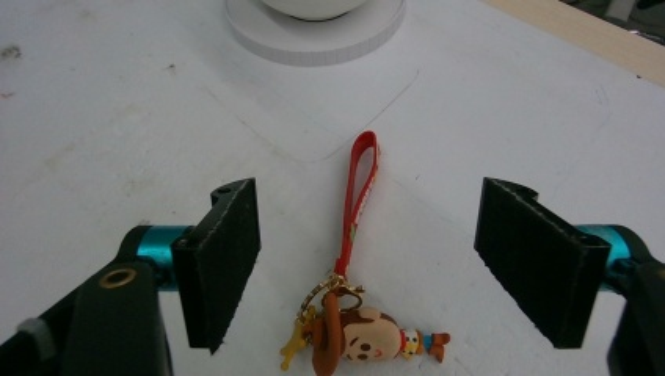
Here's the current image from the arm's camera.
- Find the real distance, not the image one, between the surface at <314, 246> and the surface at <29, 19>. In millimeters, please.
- about 368 mm
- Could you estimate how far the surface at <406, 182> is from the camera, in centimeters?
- about 23.2 cm
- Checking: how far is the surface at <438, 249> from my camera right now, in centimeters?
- about 20.9 cm
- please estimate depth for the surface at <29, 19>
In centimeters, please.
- about 33.1 cm
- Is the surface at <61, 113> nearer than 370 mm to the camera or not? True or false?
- true
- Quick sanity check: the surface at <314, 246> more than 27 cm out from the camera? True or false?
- false
